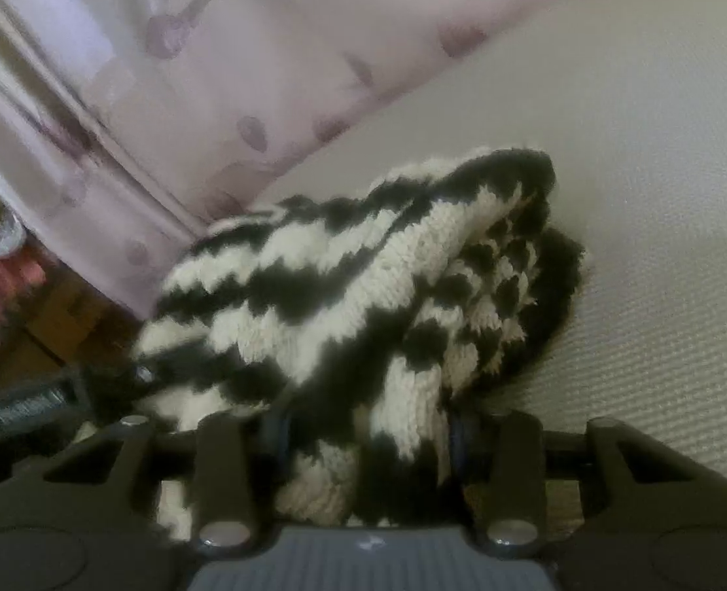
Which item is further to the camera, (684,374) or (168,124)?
(168,124)

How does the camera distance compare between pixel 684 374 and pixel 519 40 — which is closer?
pixel 684 374

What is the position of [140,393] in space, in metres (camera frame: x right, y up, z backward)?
(-0.098, -0.044, -0.198)

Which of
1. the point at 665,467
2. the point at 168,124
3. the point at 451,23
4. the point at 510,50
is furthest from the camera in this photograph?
the point at 168,124

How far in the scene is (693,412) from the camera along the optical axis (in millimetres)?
106

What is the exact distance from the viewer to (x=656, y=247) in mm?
152

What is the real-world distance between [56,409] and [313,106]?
2.039ft

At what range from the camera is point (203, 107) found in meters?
0.740

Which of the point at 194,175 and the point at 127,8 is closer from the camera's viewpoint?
the point at 127,8

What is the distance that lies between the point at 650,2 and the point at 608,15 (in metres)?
0.042

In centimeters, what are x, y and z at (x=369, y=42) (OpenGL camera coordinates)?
(0.7, 32.1, -56.7)

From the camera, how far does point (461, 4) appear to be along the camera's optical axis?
1.663 feet

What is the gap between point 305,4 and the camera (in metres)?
0.529

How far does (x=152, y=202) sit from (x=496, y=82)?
714 millimetres

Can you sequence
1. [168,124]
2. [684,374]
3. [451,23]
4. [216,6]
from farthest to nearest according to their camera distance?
[168,124]
[216,6]
[451,23]
[684,374]

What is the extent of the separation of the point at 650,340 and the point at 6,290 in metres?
1.299

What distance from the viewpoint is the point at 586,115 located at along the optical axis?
0.242 meters

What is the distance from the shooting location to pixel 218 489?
0.067 m

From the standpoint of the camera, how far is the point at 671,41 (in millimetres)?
225

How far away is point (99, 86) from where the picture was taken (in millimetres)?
693

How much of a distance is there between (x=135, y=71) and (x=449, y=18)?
1.692 feet

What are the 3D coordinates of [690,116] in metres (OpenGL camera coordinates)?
(0.149, 0.080, -0.176)

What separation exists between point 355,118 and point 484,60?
257 mm
